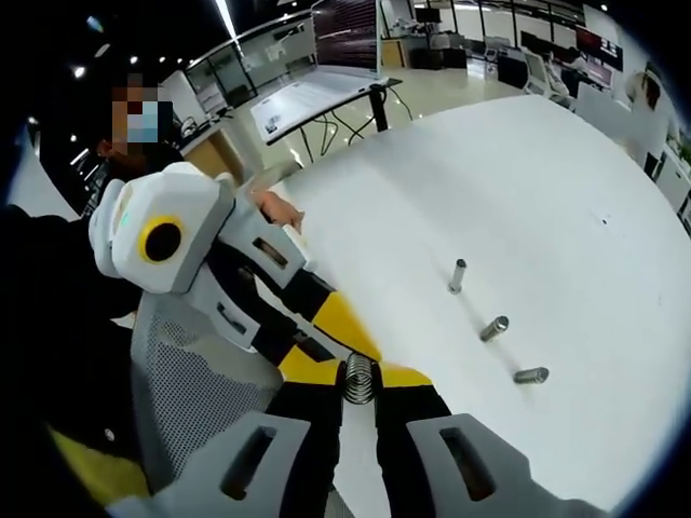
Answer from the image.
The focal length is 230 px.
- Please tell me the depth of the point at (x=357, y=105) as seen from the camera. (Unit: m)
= 2.49
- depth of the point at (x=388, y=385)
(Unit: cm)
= 9
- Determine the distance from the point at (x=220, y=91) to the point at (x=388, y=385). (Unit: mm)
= 6209
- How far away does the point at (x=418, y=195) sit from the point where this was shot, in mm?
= 348
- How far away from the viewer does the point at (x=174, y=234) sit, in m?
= 0.09
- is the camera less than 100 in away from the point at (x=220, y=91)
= nope
